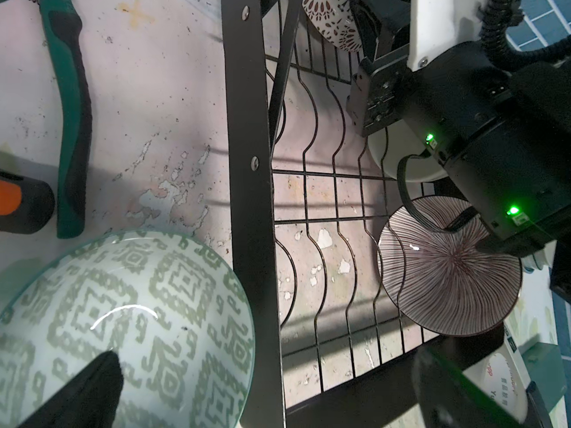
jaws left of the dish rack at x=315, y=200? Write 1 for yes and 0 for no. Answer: 1
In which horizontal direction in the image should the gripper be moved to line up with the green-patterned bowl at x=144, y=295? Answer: left
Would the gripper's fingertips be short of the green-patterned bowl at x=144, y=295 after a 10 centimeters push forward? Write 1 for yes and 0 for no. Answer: 0
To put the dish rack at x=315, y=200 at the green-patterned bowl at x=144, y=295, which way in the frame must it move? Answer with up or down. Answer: down
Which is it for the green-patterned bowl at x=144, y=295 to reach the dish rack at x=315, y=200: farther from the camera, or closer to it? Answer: farther
